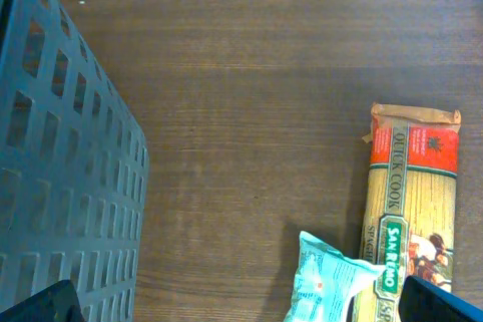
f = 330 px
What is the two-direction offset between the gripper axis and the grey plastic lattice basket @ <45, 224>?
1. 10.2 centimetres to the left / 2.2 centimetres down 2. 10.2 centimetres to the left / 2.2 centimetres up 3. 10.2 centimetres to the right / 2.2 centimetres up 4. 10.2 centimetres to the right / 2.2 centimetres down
1.

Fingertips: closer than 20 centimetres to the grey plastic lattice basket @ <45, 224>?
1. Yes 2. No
1.

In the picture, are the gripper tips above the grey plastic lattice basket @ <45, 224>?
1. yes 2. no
2.

